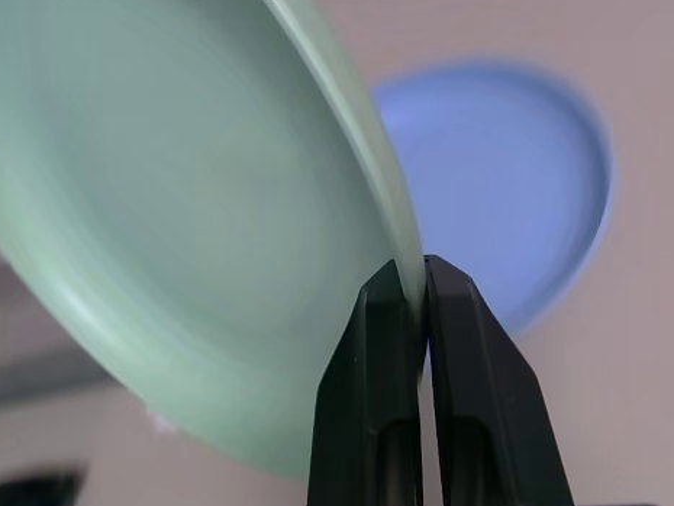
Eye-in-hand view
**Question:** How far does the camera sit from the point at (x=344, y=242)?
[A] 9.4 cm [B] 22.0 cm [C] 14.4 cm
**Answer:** C

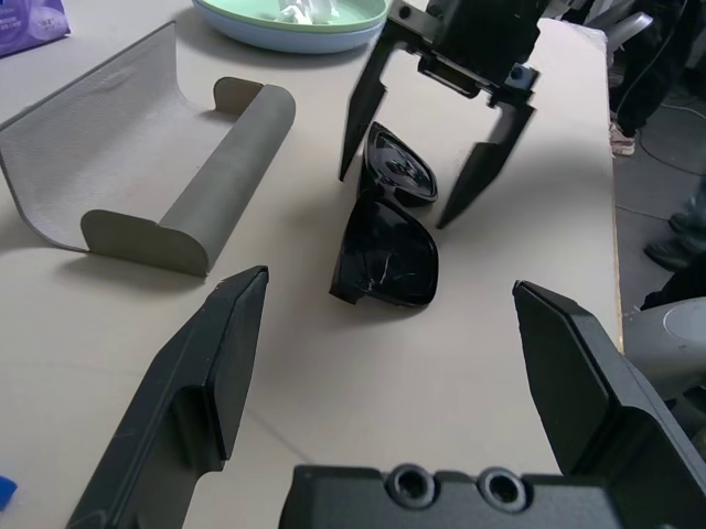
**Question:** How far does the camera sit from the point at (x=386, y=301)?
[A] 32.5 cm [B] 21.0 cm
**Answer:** B

